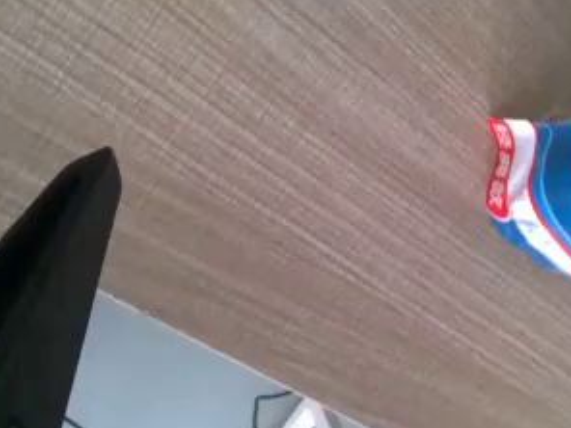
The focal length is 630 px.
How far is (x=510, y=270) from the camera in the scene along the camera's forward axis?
0.295 metres

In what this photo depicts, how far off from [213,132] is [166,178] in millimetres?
26

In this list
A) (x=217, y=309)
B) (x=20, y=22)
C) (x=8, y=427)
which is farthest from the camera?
(x=217, y=309)

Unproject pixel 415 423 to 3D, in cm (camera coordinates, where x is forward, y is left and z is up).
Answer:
(31.3, -6.5, -10.4)

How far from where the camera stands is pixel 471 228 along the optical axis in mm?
284

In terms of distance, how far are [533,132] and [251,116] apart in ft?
0.360

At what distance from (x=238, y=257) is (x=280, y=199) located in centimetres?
3.0

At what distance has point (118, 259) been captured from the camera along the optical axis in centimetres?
25.6

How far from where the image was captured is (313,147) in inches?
10.13

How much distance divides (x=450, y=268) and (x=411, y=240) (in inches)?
1.01

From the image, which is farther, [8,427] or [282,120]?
[282,120]

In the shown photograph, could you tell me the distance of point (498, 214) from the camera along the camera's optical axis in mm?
272

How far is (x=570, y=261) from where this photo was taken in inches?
9.78

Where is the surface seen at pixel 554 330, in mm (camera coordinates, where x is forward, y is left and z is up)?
(313, -136, -59)

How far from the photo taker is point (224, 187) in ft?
0.839

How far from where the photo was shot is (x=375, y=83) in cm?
25.5

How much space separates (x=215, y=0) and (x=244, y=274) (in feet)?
0.364

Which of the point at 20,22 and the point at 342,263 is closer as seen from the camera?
the point at 20,22

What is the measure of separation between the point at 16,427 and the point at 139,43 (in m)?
0.179

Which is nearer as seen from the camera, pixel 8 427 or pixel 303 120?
pixel 8 427

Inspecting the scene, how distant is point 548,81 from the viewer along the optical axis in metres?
0.270

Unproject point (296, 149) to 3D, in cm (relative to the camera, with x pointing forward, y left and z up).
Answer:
(25.6, -0.5, 2.7)

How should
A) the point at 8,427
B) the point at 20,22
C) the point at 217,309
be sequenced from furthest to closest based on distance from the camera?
the point at 217,309 > the point at 20,22 > the point at 8,427
